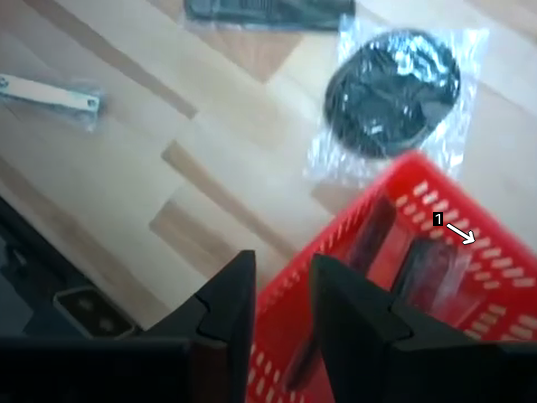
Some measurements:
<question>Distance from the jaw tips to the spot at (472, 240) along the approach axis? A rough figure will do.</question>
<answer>8 cm</answer>
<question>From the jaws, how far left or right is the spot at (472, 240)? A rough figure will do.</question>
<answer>right 11 cm</answer>
